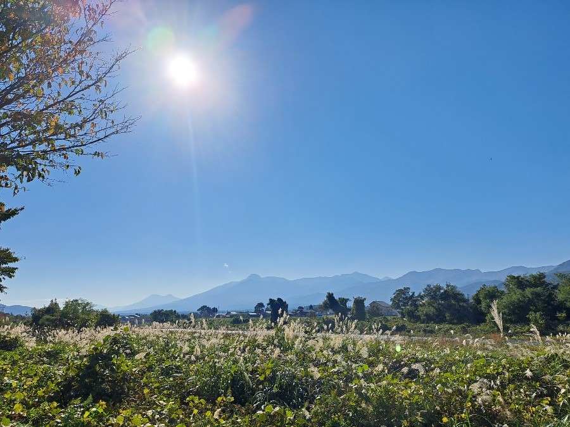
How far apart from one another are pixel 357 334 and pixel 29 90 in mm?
10962

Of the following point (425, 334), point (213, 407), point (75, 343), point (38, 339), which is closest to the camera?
point (213, 407)

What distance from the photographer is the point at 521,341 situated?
15.9 metres

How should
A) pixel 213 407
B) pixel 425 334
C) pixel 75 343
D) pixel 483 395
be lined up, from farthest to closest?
1. pixel 425 334
2. pixel 75 343
3. pixel 213 407
4. pixel 483 395

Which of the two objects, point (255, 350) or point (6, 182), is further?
point (255, 350)

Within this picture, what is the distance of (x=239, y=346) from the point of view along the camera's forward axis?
932 cm

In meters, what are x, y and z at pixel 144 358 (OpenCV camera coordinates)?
(-3.67, 3.81, 8.13)

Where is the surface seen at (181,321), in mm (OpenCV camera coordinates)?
(-4484, 4662, 13453)

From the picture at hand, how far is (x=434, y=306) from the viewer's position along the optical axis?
132ft

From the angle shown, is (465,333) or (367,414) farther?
(465,333)

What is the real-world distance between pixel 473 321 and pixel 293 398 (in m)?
39.2

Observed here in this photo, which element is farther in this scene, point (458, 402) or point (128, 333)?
point (128, 333)

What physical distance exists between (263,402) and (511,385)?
4214 millimetres

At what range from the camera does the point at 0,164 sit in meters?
4.64

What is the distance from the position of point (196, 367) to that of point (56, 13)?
725 cm

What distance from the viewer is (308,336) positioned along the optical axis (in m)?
10.3

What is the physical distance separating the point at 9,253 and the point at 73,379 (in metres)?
13.6

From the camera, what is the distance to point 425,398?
480 centimetres

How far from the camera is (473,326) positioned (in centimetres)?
3222

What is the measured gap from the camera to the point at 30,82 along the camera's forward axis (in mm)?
4828

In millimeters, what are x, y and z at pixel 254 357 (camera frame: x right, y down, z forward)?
(-770, 3682, 7957)

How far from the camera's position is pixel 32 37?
4441 mm

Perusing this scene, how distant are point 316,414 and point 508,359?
380cm
